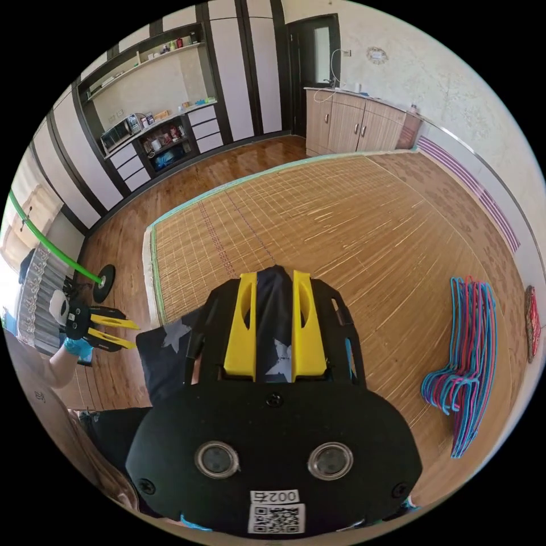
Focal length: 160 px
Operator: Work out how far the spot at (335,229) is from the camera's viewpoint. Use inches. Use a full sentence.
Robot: The camera is separated from the spot at (335,229) by 14.7 inches.
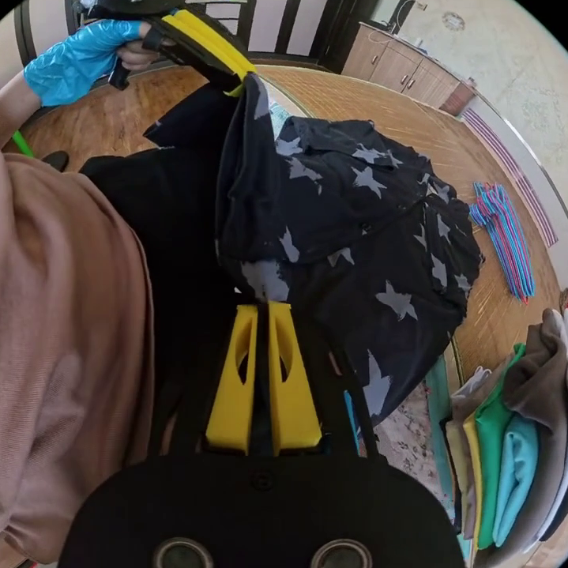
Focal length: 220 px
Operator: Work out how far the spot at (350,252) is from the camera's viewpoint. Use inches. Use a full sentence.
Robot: The camera is separated from the spot at (350,252) by 12.5 inches.
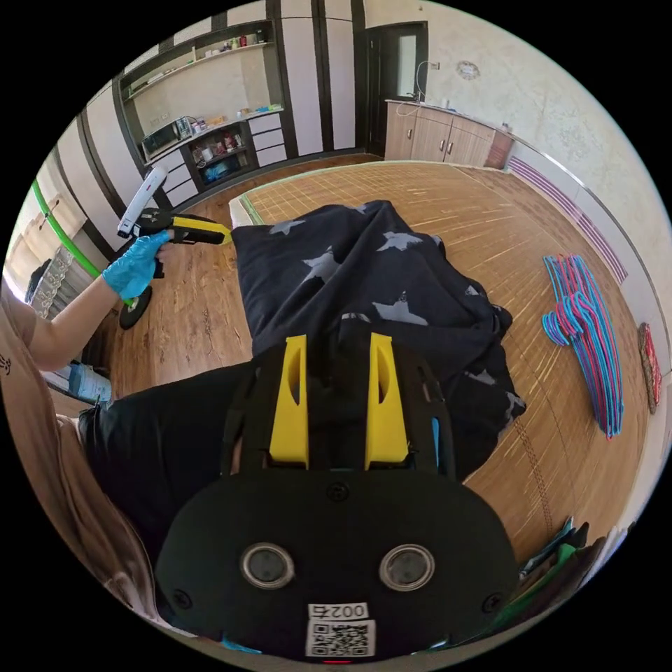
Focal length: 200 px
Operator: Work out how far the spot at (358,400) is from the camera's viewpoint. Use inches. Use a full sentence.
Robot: The camera is separated from the spot at (358,400) by 7.6 inches.
